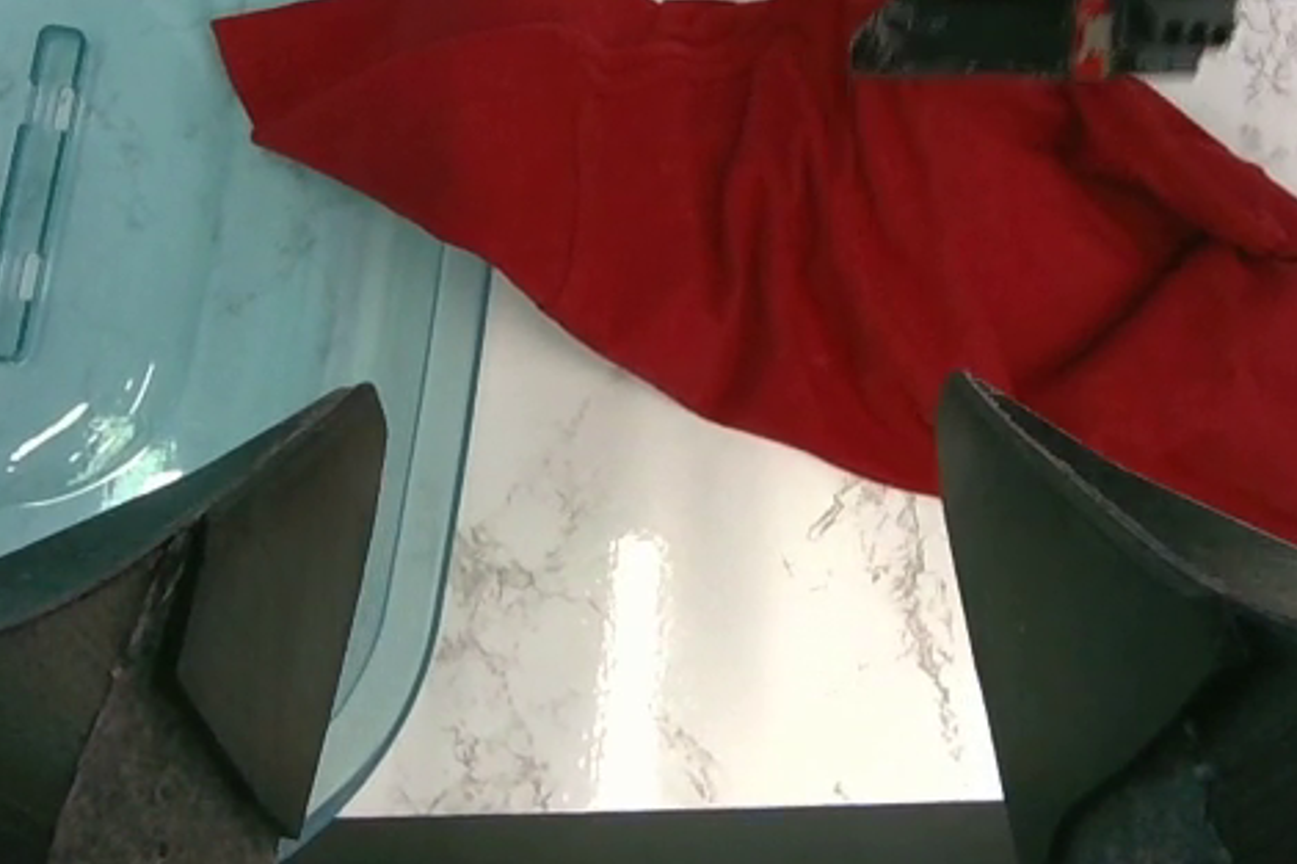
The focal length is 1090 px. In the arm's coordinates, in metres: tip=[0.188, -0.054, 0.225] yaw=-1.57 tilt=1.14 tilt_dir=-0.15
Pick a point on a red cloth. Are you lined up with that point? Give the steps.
Red cloth: at (796, 238)
Where the gripper would land if it went straight down: (445, 487)
Gap right in the picture ≈ 0.106 m
Gap up in the picture ≈ 0.081 m
Picture right, in the arm's axes = (cos(yaw), sin(yaw)) = (cos(-1.57), sin(-1.57)) = (0.001, -1.000)
Picture up, in the arm's axes = (-sin(yaw), cos(yaw)) = (1.000, 0.001)
Move = gap right · picture right + gap up · picture up = 0.106 · (0.001, -1.000) + 0.081 · (1.000, 0.001) = (0.081, -0.106) m
Goal = tip + move = (0.188, -0.054) + (0.081, -0.106) = (0.269, -0.160) m
Length of the move = √(0.081² + (-0.106)²) = 0.133 m
Lined up (within 0.02 m)? 0.133 ≥ 0.02, so no
